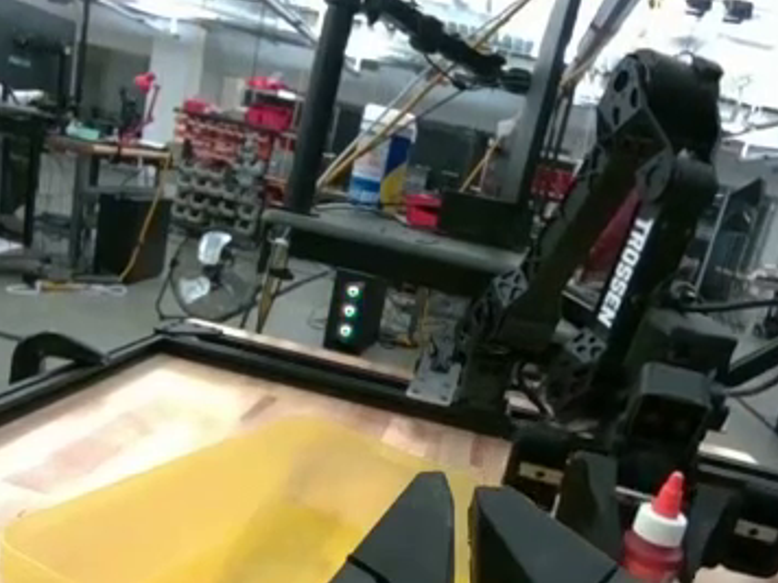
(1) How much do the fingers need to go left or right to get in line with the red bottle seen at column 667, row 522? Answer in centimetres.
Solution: 12 centimetres right.
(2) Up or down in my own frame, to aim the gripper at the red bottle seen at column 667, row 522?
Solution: Down.
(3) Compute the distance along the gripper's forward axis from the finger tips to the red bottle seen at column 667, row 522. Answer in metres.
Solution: Around 0.22 metres.
